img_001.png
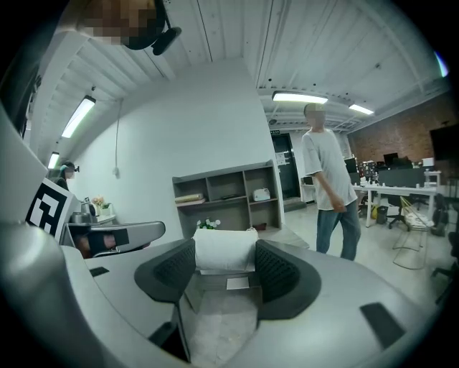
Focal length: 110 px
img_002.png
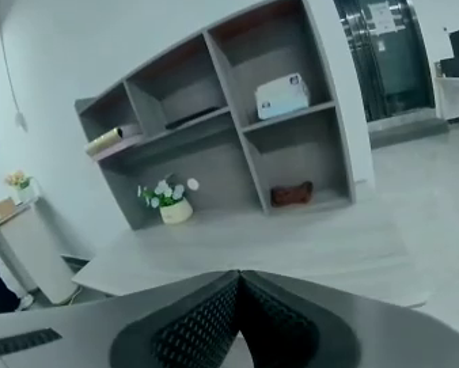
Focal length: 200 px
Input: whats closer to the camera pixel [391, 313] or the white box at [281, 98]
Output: pixel [391, 313]
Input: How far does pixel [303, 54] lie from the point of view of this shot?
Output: 0.48 meters
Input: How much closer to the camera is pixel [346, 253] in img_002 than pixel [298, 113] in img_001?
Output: 1.91 meters
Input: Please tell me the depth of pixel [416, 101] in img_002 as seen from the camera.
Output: 2.21 meters
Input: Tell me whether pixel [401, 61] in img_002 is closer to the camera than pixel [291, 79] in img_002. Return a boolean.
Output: false
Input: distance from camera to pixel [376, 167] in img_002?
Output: 1.94 meters
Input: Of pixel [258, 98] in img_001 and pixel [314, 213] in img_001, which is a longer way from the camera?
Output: pixel [314, 213] in img_001
